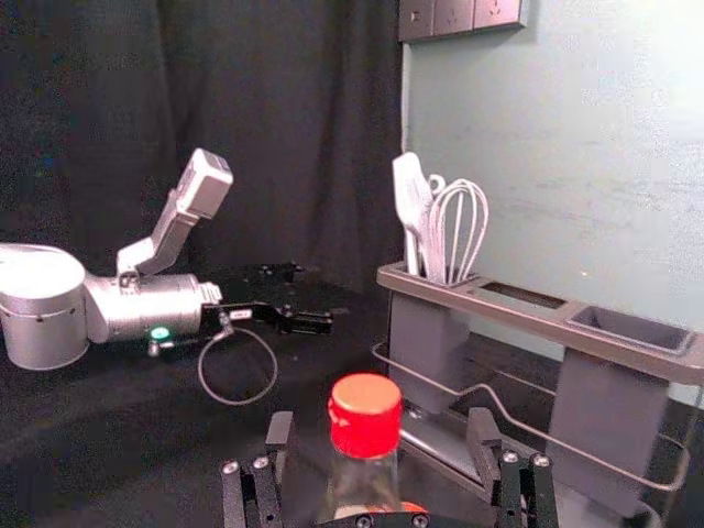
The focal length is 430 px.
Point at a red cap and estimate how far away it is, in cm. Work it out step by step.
Location: (365, 400)
Endpoints: (364, 373), (364, 458)
Span in pixels = 458 - 373 = 85 px
Actual span ~ 3.5 cm
Distance from the camera = focal length * actual span / span in pixels = 430 * 3.5 / 85 = 17.7 cm
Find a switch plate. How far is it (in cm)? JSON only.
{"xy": [453, 17], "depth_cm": 82.7}
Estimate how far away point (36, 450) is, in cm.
38.9
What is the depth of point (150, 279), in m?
0.389
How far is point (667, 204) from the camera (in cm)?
69.5
